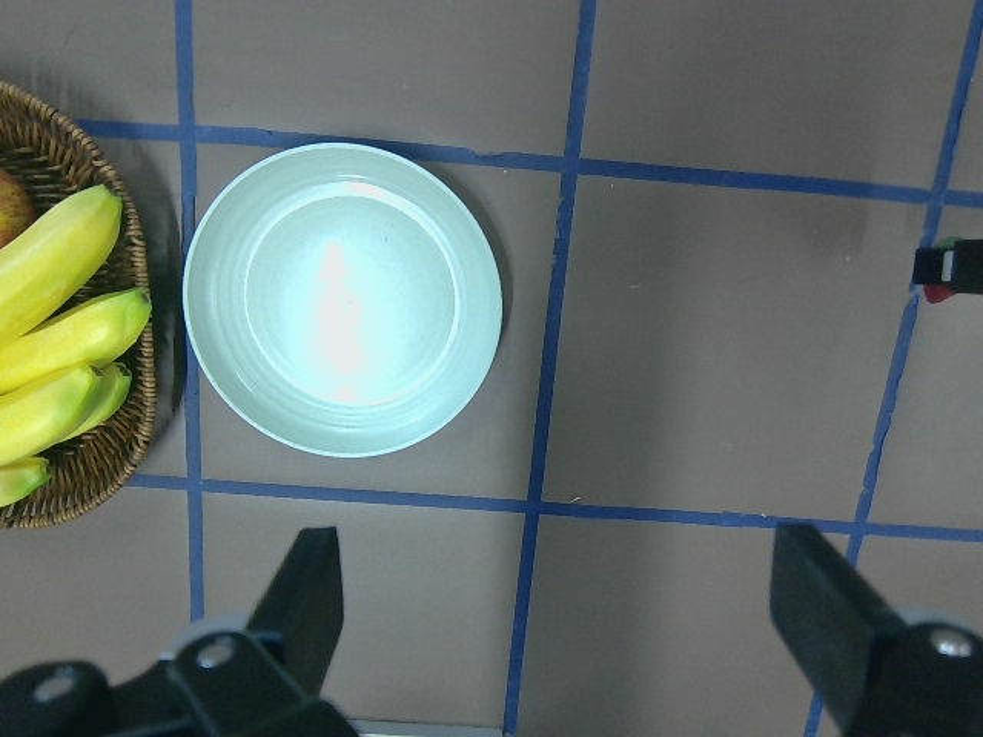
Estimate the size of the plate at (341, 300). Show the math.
Physical span ~ 19.7 cm
Edges: (185, 300), (503, 300)
Span in the image = 503 - 185 = 318 px
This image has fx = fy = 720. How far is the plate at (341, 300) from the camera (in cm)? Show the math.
Distance = focal length * physical span / span in the image = 720 * 19.7 / 318 = 44.6 cm
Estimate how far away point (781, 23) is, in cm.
43.3
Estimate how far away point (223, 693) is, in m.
0.090
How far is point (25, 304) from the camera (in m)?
0.390
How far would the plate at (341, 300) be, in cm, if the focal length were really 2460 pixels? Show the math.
Distance = focal length * physical span / span in the image = 2460 * 19.7 / 318 = 152.4 cm
